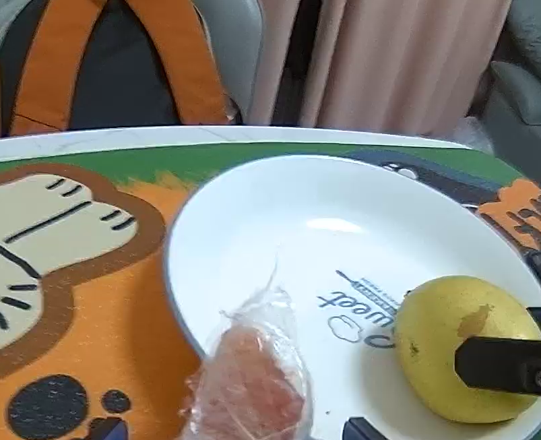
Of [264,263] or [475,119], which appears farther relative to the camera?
[475,119]

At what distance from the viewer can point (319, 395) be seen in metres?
0.211

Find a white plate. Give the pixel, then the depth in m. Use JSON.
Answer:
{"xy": [283, 209], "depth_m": 0.293}

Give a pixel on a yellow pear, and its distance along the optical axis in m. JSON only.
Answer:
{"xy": [433, 366], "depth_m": 0.192}

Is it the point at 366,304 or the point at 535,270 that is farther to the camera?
the point at 535,270

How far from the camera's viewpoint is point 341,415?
203 mm

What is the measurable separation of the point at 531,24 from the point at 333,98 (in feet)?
3.136

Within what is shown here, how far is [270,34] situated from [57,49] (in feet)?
3.517

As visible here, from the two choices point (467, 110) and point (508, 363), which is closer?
point (508, 363)

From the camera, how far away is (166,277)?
205 mm

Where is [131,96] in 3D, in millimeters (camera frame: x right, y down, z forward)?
(-160, -149, 565)

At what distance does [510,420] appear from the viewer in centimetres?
18.6

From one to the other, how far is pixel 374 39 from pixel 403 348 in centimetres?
158.7

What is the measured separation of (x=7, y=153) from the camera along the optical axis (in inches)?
13.17

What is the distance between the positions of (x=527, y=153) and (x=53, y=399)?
1.925 metres

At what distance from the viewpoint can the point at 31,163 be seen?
32.8 centimetres

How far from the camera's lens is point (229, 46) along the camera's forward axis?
666mm

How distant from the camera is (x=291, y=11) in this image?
1.481m

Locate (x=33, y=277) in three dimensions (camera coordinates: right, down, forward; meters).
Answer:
(-0.125, 0.027, 0.243)
